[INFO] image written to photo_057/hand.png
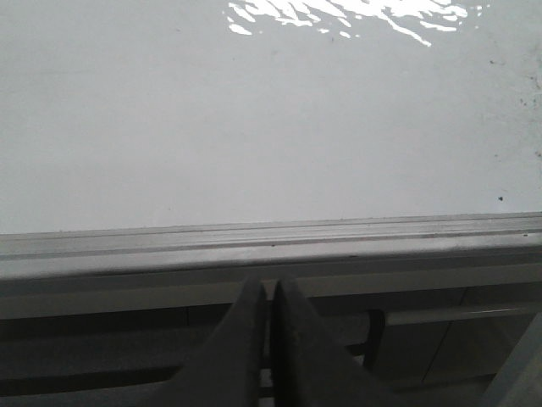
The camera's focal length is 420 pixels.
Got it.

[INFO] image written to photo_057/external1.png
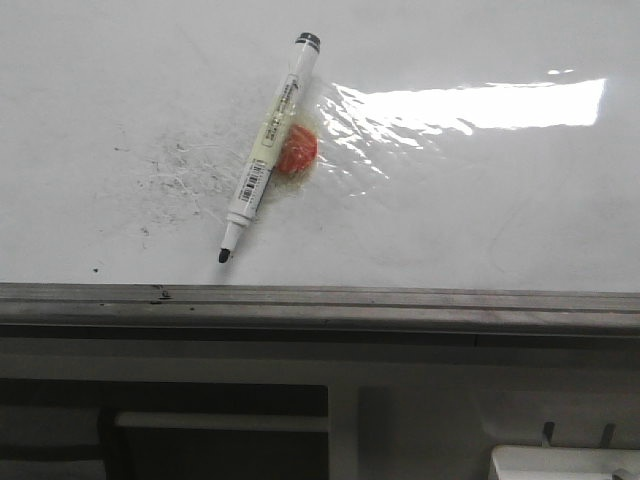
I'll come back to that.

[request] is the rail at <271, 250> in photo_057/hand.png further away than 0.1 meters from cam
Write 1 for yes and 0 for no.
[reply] 1
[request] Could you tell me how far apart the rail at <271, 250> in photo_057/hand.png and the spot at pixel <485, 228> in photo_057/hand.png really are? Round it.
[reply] approx. 0.12 meters
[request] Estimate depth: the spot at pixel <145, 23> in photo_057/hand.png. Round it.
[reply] approx. 0.21 meters
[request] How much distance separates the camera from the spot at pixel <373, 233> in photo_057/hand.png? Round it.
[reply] approx. 0.21 meters
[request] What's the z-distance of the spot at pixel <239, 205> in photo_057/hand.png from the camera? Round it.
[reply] approx. 0.21 meters
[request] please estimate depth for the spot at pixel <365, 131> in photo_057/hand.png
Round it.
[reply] approx. 0.22 meters
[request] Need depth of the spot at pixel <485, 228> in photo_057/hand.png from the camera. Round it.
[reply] approx. 0.22 meters
